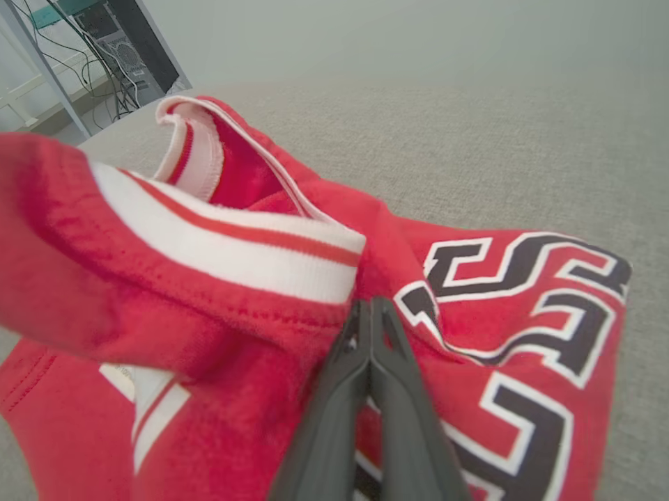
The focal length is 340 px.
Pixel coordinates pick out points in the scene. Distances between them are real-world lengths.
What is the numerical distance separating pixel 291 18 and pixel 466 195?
624mm

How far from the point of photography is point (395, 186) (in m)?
0.19

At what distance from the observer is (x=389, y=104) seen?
10.37 inches

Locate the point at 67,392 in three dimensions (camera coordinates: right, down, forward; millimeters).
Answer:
(-114, 61, 148)

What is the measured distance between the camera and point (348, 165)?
22.0 centimetres

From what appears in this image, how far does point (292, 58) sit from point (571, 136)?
641 millimetres

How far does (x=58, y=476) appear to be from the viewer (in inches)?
4.83

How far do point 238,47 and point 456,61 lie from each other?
18.05 inches

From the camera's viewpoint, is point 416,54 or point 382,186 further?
point 416,54

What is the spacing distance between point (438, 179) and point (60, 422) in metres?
0.20

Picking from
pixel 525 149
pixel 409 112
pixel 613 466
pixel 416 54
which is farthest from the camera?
pixel 416 54

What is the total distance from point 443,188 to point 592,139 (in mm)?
78

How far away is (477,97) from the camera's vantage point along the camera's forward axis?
0.770 ft

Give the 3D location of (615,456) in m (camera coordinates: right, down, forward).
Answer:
(0.071, 0.052, 0.076)

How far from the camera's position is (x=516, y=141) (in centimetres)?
18.2

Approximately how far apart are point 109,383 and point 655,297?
20.5cm

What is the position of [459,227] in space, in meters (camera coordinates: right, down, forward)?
(0.055, -0.010, 0.150)

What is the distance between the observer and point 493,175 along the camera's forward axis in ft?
0.55

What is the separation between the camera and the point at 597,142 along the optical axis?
16.0 cm

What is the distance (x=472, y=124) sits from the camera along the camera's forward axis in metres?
0.21

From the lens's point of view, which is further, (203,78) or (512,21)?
(203,78)

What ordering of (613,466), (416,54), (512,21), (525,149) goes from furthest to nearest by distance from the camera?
(416,54), (512,21), (525,149), (613,466)

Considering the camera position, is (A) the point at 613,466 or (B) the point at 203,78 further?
(B) the point at 203,78
